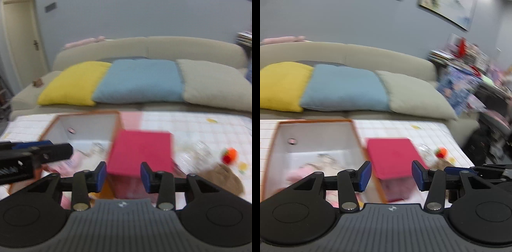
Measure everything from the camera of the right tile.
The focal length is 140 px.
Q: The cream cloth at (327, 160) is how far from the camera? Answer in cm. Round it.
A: 38 centimetres
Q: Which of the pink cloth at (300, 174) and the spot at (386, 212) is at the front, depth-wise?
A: the spot at (386, 212)
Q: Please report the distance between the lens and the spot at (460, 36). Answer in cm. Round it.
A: 139 centimetres
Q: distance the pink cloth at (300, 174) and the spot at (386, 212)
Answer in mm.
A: 287 millimetres
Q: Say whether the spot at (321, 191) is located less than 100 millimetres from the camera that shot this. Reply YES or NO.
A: YES
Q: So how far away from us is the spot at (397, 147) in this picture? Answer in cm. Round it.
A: 33 centimetres
